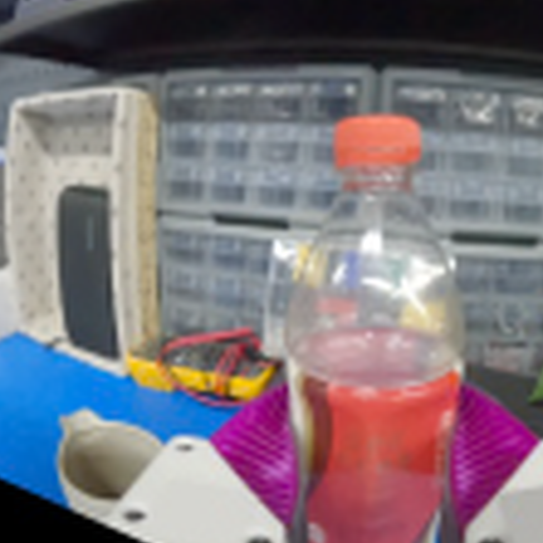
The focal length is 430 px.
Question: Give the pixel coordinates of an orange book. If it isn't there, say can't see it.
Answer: can't see it

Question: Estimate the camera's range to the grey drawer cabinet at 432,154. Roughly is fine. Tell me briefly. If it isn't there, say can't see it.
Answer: Looking through the camera, the grey drawer cabinet at 432,154 is about 43cm away.

